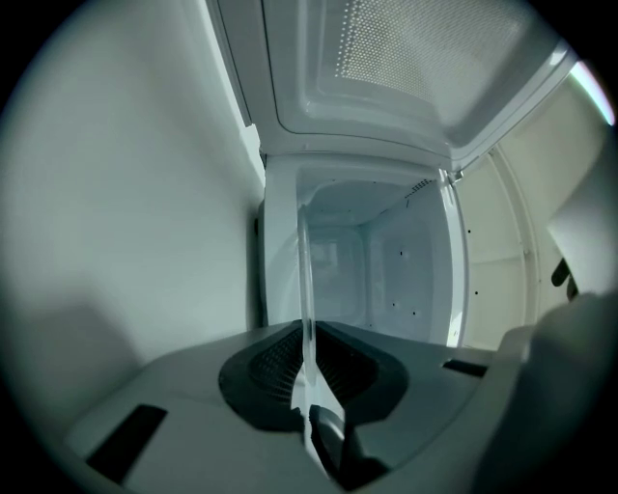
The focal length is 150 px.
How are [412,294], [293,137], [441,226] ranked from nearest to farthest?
[293,137], [441,226], [412,294]

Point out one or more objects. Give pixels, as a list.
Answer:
- glass plate (304,270)

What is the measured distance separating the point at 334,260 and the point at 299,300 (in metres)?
0.27

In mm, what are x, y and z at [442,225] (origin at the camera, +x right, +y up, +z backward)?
(161, 26, -143)

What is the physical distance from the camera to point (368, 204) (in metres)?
0.25

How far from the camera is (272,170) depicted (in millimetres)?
119

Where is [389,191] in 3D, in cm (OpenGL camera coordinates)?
(11.6, 8.3, -19.5)

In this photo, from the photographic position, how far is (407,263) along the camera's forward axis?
241 mm

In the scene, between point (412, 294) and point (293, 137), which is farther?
point (412, 294)

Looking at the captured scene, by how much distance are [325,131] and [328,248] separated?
31.1cm

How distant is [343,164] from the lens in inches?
4.80

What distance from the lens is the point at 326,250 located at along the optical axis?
384 mm

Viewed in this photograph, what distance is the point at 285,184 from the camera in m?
0.12

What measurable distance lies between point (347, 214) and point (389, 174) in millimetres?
182

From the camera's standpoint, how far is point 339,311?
374 millimetres

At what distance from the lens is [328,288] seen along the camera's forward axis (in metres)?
0.38

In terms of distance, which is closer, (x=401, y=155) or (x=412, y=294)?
(x=401, y=155)

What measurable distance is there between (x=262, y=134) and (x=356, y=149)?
0.08 metres
